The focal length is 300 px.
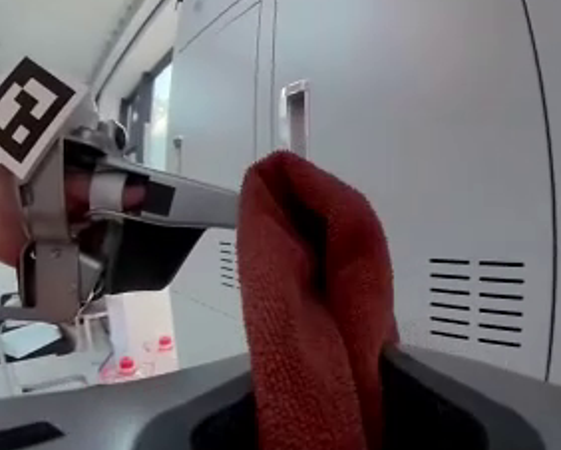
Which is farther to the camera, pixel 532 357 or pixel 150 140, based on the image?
pixel 150 140

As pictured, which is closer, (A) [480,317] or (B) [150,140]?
(A) [480,317]

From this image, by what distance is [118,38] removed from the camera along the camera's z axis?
8.503 feet

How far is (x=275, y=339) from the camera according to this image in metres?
0.081

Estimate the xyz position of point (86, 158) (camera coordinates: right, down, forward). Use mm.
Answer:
(-119, -37, 171)

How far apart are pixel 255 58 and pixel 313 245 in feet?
1.075

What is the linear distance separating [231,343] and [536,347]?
0.366 m

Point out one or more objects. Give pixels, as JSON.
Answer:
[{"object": "folded red cloth", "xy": [313, 359]}]

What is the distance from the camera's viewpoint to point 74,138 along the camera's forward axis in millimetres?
159

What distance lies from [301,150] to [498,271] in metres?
0.208

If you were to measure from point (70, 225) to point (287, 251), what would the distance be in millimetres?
156

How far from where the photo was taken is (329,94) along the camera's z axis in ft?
0.865

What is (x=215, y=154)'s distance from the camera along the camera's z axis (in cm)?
42.0

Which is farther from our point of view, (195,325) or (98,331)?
(98,331)

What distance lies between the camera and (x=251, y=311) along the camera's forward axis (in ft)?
0.289

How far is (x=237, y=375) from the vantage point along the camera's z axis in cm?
8.7

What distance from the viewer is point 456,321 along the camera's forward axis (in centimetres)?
18.8

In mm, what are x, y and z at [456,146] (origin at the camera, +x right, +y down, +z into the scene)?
(121, -54, 180)
